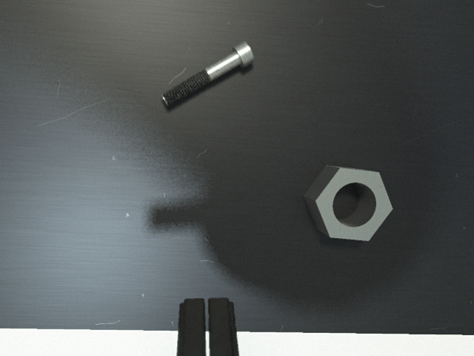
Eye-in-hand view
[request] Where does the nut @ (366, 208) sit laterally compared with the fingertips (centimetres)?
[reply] Right by 9.4 centimetres
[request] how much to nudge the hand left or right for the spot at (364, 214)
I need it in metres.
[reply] Right by 0.092 metres
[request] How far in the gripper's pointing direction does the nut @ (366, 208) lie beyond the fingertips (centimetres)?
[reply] 9.8 centimetres
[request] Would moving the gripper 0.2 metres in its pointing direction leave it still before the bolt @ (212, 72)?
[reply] No
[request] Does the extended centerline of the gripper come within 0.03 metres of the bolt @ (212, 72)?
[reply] No
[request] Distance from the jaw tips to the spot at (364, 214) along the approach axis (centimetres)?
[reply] 9.6 centimetres
